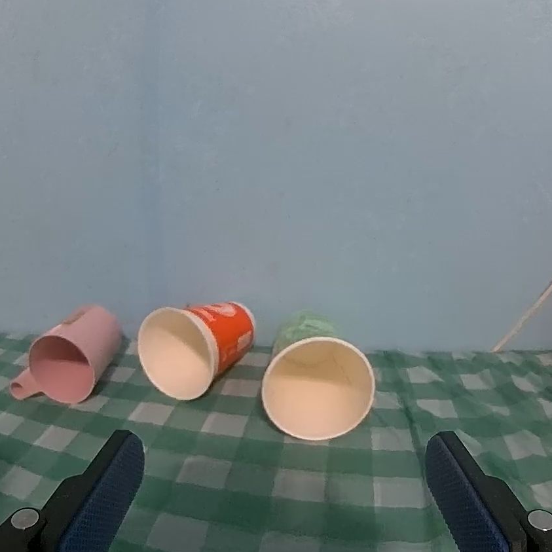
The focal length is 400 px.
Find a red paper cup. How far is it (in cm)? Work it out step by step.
Location: (187, 346)
Opposite edges: (193, 306), (201, 395)
Size in the image = √((201 − 193)² + (395 − 306)²) = 89 px
Real size ≈ 8.3 cm
Distance = focal length × real size ÷ size in the image = 400 × 8.3 ÷ 89 = 37.3 cm
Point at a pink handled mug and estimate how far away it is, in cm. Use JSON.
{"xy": [89, 355], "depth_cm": 33.7}
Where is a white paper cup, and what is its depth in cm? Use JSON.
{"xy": [318, 382], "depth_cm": 36.4}
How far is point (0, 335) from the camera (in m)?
0.49
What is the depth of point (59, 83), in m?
0.36
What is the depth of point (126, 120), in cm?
37.7
